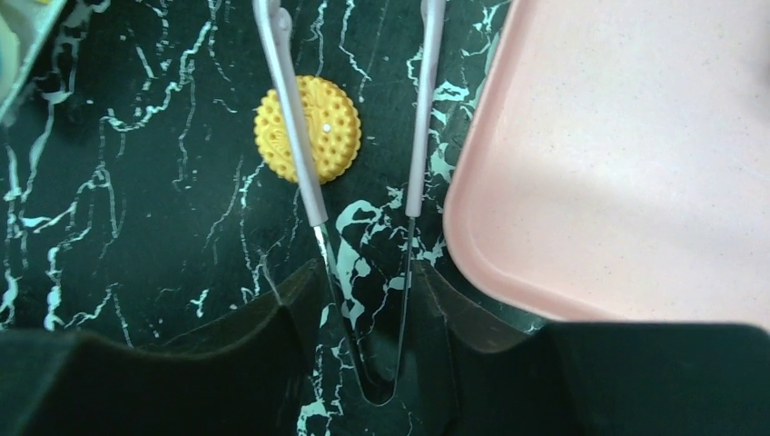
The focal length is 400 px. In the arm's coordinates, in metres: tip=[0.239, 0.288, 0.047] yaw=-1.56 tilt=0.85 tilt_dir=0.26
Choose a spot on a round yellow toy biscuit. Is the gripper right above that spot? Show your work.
Round yellow toy biscuit: pixel (313, 127)
Where the gripper would land: (386, 256)
Offset right in the image ≈ -0.029 m
Offset up in the image ≈ 0.057 m
Image right, in the arm's axes = (cos(yaw), sin(yaw)) = (cos(-1.56), sin(-1.56)) = (0.011, -1.000)
Image up, in the arm's axes = (-sin(yaw), cos(yaw)) = (1.000, 0.011)
Move = offset right * image right + offset up * image up = -0.029 * (0.011, -1.000) + 0.057 * (1.000, 0.011) = (0.057, 0.030) m
Goal = tip + move = (0.239, 0.288) + (0.057, 0.030) = (0.296, 0.318) m
Length of the move = sqrt(0.057^2 + 0.030^2) = 0.064 m
Lined up (within 0.02 m)? 0.064 >= 0.02, so no
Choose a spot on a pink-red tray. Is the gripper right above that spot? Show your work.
Pink-red tray: pixel (636, 163)
Where the gripper would land: (386, 256)
Offset right in the image ≈ 0.100 m
Offset up in the image ≈ 0.040 m
Image right, in the arm's axes = (cos(yaw), sin(yaw)) = (cos(-1.56), sin(-1.56)) = (0.011, -1.000)
Image up, in the arm's axes = (-sin(yaw), cos(yaw)) = (1.000, 0.011)
Move = offset right * image right + offset up * image up = 0.100 * (0.011, -1.000) + 0.040 * (1.000, 0.011) = (0.041, -0.100) m
Goal = tip + move = (0.239, 0.288) + (0.041, -0.100) = (0.280, 0.188) m
Length of the move = sqrt(0.041^2 + (-0.100)^2) = 0.108 m
Lined up (within 0.02 m)? 0.108 >= 0.02, so no
